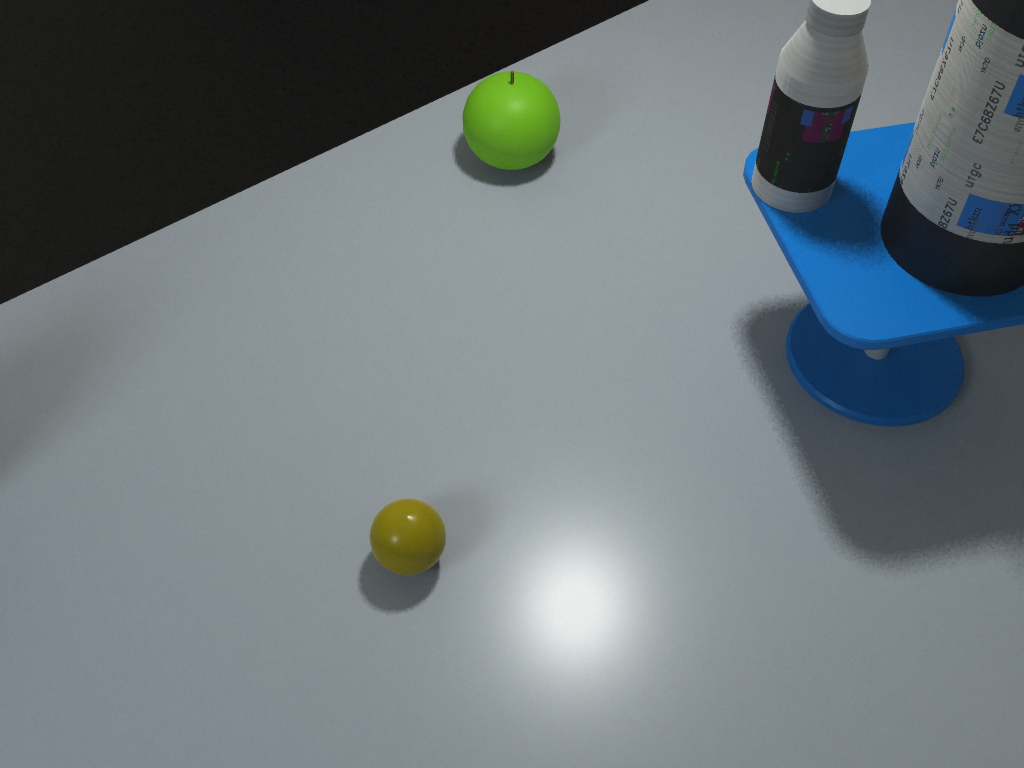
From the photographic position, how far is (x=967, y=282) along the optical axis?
0.62 m

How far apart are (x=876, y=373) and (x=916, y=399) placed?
0.03m

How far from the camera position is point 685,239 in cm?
83.8

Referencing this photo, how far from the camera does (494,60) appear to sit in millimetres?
2455

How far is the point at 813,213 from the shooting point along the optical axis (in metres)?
0.67

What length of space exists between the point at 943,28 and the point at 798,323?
394mm

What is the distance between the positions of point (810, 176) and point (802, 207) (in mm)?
23

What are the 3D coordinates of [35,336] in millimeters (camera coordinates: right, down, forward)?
(-315, -31, 772)

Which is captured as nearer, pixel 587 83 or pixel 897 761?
pixel 897 761

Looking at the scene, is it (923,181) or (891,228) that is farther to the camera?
(891,228)

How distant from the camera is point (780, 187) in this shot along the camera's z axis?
26.06 inches

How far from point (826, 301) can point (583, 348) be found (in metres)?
0.19

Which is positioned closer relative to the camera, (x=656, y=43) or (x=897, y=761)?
(x=897, y=761)

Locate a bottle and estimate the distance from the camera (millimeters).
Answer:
[812, 106], 615 millimeters

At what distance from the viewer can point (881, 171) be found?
696mm

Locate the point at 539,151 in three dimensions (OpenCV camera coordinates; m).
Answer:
(0.020, -0.170, 0.851)

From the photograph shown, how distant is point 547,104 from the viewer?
842 millimetres

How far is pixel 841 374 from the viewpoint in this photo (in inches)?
29.53
